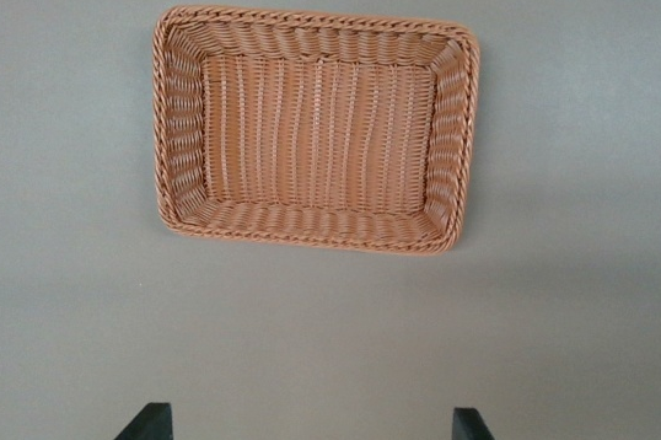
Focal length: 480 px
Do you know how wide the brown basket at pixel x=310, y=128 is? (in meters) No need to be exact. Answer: roughly 0.24m
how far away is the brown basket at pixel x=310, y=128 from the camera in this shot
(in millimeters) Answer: roughly 569mm
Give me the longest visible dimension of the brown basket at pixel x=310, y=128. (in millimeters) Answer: roughly 343mm
